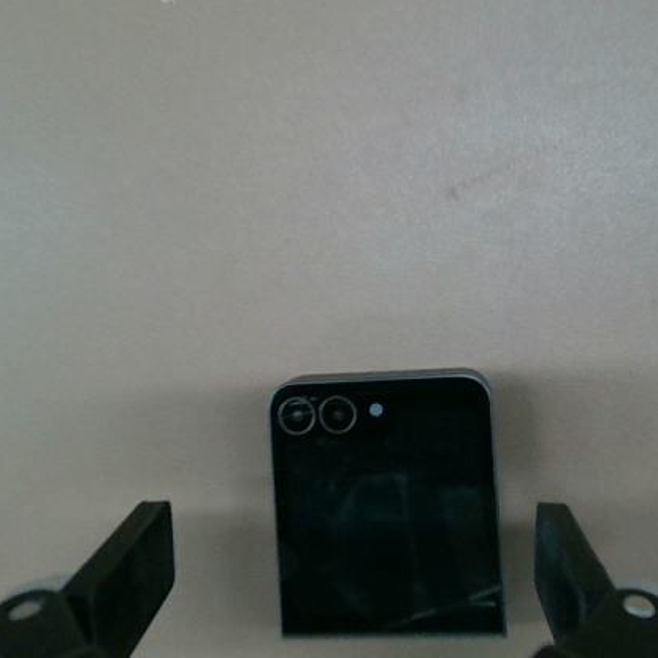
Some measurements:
Please give the three-axis offset from the jaws to the black phone at (x=382, y=455). I need it in millimeters. 7 right, 10 up, 20 forward
